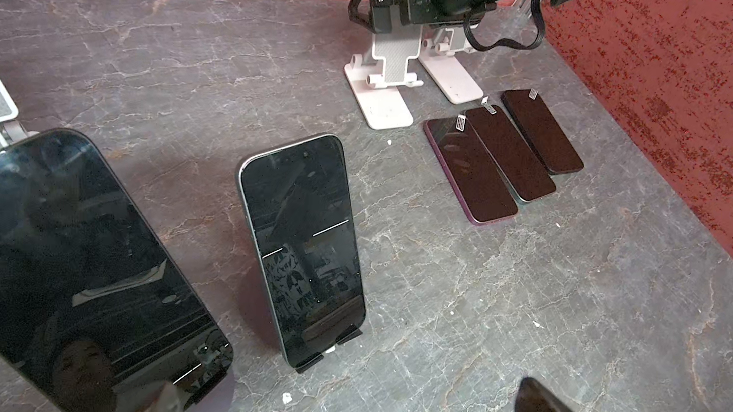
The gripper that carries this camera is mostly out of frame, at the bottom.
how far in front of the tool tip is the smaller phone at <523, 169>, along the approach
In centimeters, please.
35.9
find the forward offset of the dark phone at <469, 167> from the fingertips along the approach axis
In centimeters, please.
33.5
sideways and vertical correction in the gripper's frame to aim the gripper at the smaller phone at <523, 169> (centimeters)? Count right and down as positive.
[+23.4, +7.5]
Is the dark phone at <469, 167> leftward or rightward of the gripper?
right
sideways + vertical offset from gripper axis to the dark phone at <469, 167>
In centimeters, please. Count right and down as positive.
[+15.3, +6.4]
